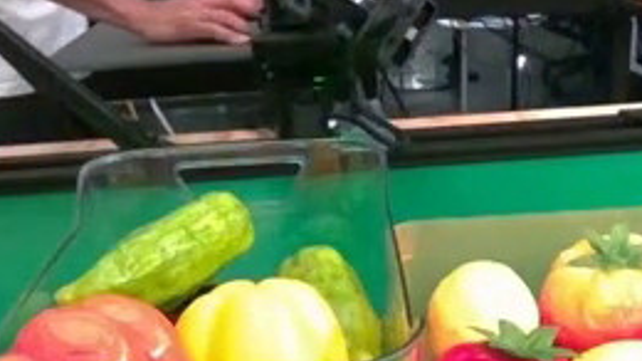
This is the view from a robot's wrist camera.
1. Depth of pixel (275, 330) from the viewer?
31.6 cm.
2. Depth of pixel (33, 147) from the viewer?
85.3 cm.
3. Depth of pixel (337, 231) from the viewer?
47.3 cm.
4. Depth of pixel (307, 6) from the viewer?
59.8 cm.
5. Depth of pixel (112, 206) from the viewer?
46.0 cm.
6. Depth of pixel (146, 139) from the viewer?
75.5 cm.
